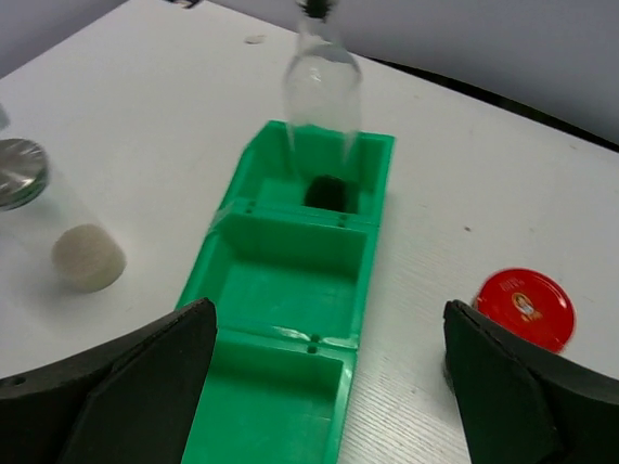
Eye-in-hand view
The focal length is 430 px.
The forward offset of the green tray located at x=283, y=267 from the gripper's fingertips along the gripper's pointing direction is 20.3 cm.
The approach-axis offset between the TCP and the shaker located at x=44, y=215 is 16.8 cm.
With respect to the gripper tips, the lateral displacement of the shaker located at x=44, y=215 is 24.7 cm to the left.
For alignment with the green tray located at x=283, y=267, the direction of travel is left.
